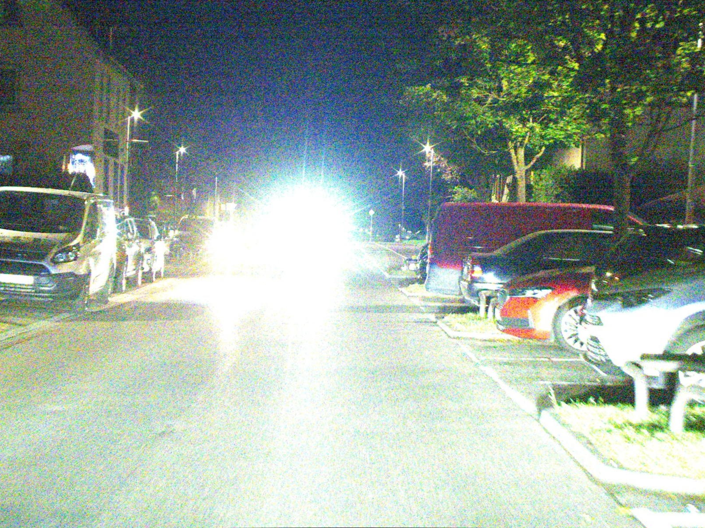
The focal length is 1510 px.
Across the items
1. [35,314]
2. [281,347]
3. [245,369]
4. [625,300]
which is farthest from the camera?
[35,314]

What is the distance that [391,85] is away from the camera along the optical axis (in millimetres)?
44276

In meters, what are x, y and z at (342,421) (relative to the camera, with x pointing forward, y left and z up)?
(11.29, 0.08, -1.17)

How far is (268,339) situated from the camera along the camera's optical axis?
1901 cm

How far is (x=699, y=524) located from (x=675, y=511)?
0.41 metres

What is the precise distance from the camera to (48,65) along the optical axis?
55.7 metres

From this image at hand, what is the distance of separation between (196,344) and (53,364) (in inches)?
122

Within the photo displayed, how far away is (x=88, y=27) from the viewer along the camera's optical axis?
183 ft

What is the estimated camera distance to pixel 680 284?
11829 millimetres

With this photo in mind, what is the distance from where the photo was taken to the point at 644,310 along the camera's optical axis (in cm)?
1183

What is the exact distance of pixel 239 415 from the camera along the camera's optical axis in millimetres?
11862

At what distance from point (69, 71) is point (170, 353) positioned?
40432mm

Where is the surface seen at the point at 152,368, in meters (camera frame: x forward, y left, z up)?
(15.28, 2.02, -1.05)

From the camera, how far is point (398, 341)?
61.6 ft

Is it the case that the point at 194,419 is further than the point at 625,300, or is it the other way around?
the point at 625,300

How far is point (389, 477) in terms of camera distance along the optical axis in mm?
8941

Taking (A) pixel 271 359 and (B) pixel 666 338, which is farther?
(A) pixel 271 359

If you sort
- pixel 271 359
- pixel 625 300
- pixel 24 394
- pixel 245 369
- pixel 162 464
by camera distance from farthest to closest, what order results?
pixel 271 359 > pixel 245 369 > pixel 24 394 > pixel 625 300 > pixel 162 464

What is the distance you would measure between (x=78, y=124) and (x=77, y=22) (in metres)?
3.74

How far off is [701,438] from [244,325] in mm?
13094

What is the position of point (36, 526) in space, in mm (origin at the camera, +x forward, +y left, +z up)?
(7559, 1582, -1306)

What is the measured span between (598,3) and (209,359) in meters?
8.91
